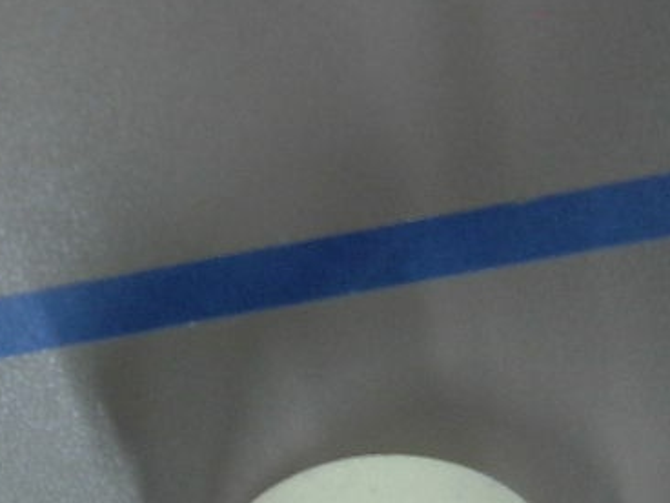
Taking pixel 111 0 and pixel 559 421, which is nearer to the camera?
pixel 111 0

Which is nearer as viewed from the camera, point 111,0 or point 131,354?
point 111,0

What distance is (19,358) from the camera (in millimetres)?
133

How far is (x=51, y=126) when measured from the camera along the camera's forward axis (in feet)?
0.387

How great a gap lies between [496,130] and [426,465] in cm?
5.7

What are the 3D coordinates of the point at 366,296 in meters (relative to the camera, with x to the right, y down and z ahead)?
(0.005, 0.007, 0.130)

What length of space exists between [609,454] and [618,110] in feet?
0.194

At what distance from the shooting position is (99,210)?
123 millimetres

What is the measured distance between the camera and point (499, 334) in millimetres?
133

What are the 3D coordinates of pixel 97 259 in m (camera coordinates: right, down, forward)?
(-0.036, 0.001, 0.126)

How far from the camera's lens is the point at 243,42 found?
11.4 centimetres

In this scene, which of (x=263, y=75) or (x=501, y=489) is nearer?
(x=263, y=75)

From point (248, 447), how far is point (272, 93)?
0.195 ft

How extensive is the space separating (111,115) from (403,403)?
0.064 metres

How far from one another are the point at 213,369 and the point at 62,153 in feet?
0.134

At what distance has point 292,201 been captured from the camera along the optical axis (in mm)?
124

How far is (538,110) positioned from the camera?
0.119 metres

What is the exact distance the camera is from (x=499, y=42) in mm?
115

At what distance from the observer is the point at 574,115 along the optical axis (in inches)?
4.70

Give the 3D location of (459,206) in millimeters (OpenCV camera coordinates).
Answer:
(18, -7, 125)

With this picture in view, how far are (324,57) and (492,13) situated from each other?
23mm
